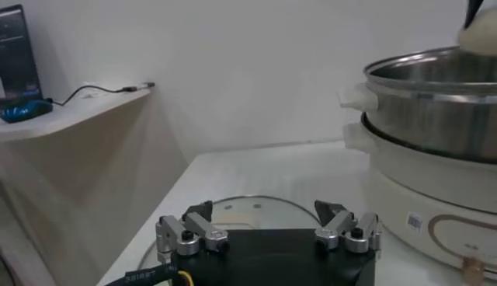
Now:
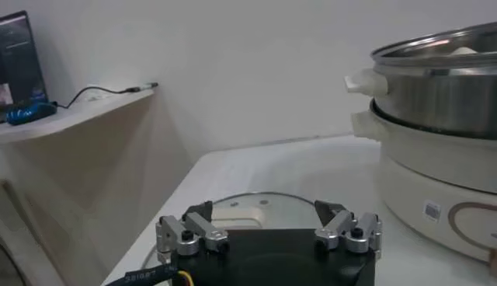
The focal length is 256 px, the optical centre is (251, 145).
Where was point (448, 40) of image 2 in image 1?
[436, 58]
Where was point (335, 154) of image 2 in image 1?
[326, 159]
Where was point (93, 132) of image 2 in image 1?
[87, 129]
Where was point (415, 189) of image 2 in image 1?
[399, 200]
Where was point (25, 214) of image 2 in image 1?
[14, 208]
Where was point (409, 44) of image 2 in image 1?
[400, 60]
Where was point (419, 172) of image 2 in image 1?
[404, 185]
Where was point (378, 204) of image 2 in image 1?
[365, 210]
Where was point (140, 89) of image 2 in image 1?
[136, 89]
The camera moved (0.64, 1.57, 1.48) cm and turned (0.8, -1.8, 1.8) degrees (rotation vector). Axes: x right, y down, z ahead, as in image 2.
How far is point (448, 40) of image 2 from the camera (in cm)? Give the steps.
In image 1: (436, 58)
Lens distortion: small
With the camera's turn undone = (436, 58) rotated by (-0.8, 1.8, -1.8) degrees = (445, 54)
Parallax in y = 54 - 40 = 14 px
Pixels from centre = 54 - 145 = -91 px
Depth = (focal length * move down - pixels from centre * move ahead) / parallax = (256 * 1.57 - (-91) * 1.48) / 14 = (401.92 - (-134.68)) / 14 = 536.6 / 14 = 38.3 cm
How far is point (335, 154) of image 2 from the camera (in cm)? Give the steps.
In image 1: (326, 159)
Lens distortion: small
With the camera's turn undone = (326, 159) rotated by (-0.8, 1.8, -1.8) degrees = (335, 160)
Parallax in y = 160 - 154 = 6 px, too small to triangulate
Estimated depth ≈ 57.4 cm
